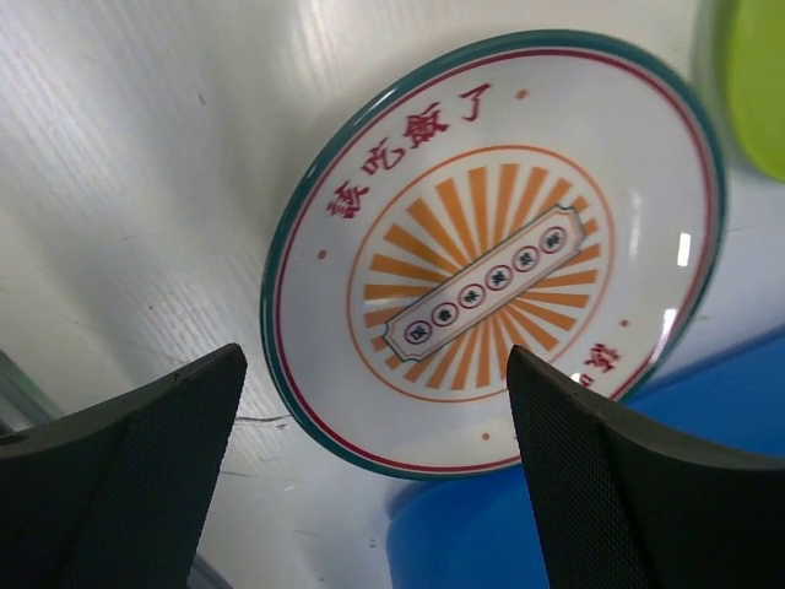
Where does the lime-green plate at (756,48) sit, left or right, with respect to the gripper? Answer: Right, as far as I can tell.
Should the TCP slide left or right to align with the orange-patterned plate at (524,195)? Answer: Right, as far as I can tell.
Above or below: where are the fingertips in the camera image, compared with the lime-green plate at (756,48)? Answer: In the camera image, the fingertips are below the lime-green plate at (756,48).
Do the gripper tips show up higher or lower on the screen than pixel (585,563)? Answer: The gripper tips are higher in the photo.
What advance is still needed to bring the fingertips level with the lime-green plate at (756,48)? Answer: The lime-green plate at (756,48) is 4.5 in ahead.
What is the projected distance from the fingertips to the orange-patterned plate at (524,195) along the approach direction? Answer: 2.9 in along the approach axis.
